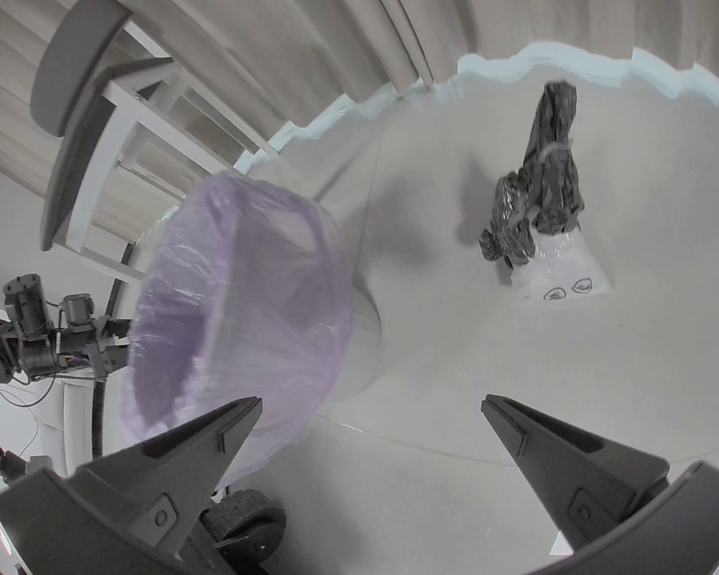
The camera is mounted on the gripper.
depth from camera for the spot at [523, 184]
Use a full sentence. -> In this image, the depth of the spot at [523, 184] is roughly 166 mm.
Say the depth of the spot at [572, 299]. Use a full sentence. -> From the lens, the spot at [572, 299] is about 211 mm away.
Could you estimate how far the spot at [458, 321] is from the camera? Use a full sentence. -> The distance between the camera and the spot at [458, 321] comes out to 278 mm.
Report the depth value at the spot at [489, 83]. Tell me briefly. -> The spot at [489, 83] is at a depth of 363 mm.
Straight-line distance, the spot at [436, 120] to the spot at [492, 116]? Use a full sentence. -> A string stretched from the spot at [436, 120] to the spot at [492, 116] would measure 112 mm.
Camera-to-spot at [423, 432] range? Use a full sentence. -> Looking through the camera, the spot at [423, 432] is about 254 mm away.
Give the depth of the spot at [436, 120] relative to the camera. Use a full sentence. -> From the lens, the spot at [436, 120] is about 400 mm away.
